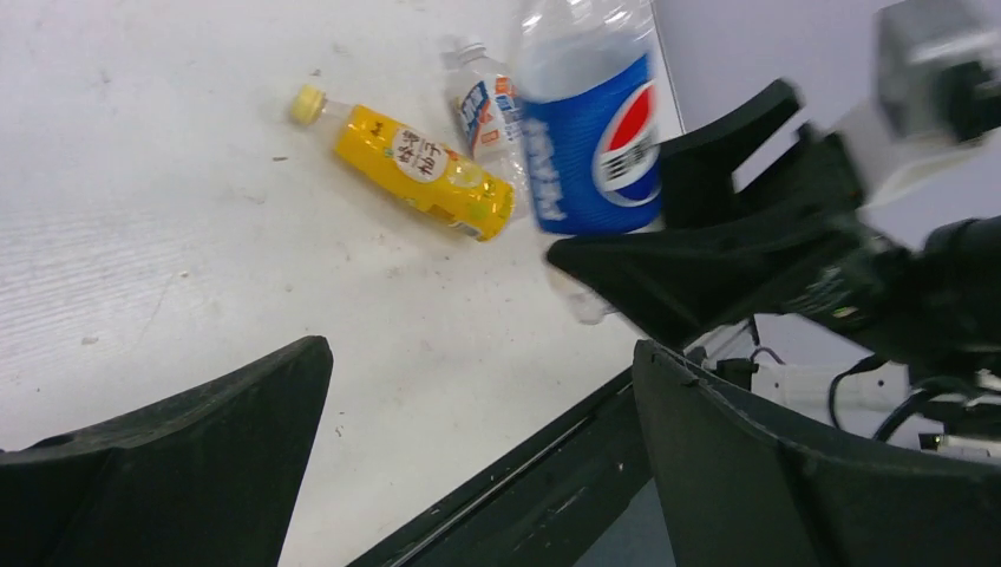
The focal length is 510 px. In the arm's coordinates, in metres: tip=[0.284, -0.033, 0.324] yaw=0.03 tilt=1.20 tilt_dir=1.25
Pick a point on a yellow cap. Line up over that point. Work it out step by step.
Yellow cap: at (307, 105)
Going straight down, the gripper lands at: (216, 364)
Offset right in the image ≈ 0.040 m
Offset up in the image ≈ 0.213 m
Image right, in the arm's axes = (cos(yaw), sin(yaw)) = (cos(0.03), sin(0.03)) = (1.000, 0.030)
Image up, in the arm's axes = (-sin(yaw), cos(yaw)) = (-0.030, 1.000)
Move = offset right × image right + offset up × image up = 0.040 × (1.000, 0.030) + 0.213 × (-0.030, 1.000) = (0.034, 0.214) m
Target = tip + move = (0.284, -0.033) + (0.034, 0.214) = (0.318, 0.181) m
Distance to move = √(0.034² + 0.214²) = 0.217 m
Already lined up (within 0.02 m)? 0.217 ≥ 0.02, so no
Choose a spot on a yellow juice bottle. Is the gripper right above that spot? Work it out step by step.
Yellow juice bottle: at (411, 164)
Going straight down, the gripper lands at: (216, 364)
Offset right in the image ≈ 0.126 m
Offset up in the image ≈ 0.177 m
Image right, in the arm's axes = (cos(yaw), sin(yaw)) = (cos(0.03), sin(0.03)) = (1.000, 0.030)
Image up, in the arm's axes = (-sin(yaw), cos(yaw)) = (-0.030, 1.000)
Move = offset right × image right + offset up × image up = 0.126 × (1.000, 0.030) + 0.177 × (-0.030, 1.000) = (0.121, 0.181) m
Target = tip + move = (0.284, -0.033) + (0.121, 0.181) = (0.405, 0.148) m
Distance to move = √(0.121² + 0.181²) = 0.218 m
Lined up (within 0.02 m)? 0.218 ≥ 0.02, so no
